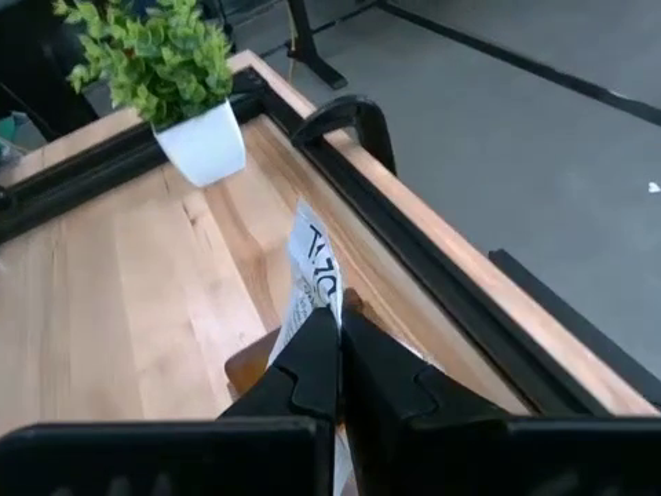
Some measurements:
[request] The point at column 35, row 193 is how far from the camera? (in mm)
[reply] 446 millimeters.
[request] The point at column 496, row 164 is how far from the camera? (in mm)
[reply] 1584 millimeters.
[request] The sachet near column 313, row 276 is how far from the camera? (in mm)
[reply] 117 millimeters.
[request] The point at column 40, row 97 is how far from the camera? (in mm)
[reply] 677 millimeters.
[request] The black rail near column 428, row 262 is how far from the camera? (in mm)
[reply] 277 millimeters.
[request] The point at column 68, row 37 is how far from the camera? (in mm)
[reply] 671 millimeters.
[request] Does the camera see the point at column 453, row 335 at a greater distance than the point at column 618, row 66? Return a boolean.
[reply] False
